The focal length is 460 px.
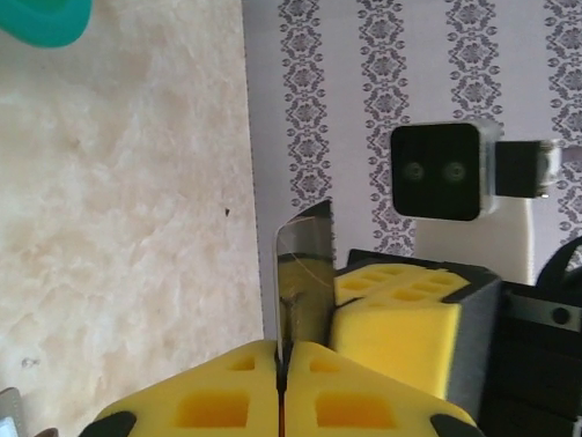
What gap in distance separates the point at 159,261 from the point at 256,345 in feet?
1.214

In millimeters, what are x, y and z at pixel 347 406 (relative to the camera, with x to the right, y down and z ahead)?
(9, 29, 73)

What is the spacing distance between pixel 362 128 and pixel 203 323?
0.405 m

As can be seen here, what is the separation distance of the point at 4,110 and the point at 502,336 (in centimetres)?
30.0

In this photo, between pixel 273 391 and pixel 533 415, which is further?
pixel 533 415

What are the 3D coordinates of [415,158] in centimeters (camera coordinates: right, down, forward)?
(5.4, -2.6, 19.9)

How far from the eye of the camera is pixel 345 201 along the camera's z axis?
0.749 m

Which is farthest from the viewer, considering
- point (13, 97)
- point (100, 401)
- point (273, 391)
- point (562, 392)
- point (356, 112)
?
point (356, 112)

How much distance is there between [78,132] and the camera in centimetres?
33.7

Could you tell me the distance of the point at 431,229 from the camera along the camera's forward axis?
21.1 centimetres

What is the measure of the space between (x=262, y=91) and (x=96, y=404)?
572 mm

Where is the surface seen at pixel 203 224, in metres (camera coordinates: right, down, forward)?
(-0.103, 0.007, 0.533)

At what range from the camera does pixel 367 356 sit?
12.5cm

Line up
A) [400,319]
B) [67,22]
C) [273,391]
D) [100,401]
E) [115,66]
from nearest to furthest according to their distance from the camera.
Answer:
[273,391] → [400,319] → [67,22] → [100,401] → [115,66]

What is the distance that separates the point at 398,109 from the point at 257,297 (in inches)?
14.53

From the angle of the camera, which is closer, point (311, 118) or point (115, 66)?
point (115, 66)

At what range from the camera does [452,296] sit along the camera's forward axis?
13.9 cm

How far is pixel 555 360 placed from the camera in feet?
0.533

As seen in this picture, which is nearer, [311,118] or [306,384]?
[306,384]

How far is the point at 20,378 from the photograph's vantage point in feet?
0.918

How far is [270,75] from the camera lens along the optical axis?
2.542 ft

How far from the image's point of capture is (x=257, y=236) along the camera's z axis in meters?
0.773

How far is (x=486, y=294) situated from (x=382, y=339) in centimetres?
4.7
